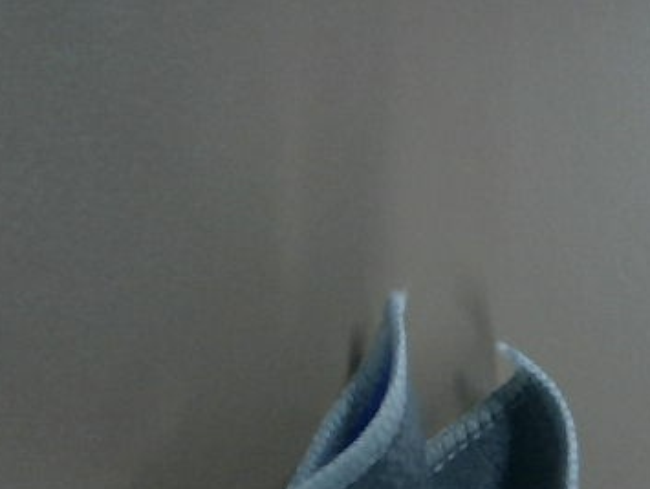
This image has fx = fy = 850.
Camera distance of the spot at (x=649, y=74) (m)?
0.268 m

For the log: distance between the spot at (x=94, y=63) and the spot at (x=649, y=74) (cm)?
17.8 cm

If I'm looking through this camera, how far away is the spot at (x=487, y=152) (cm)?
23.1 cm

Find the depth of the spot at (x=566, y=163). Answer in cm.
24.6 cm

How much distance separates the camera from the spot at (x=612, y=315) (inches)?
9.9 in

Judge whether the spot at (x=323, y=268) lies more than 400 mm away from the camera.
no

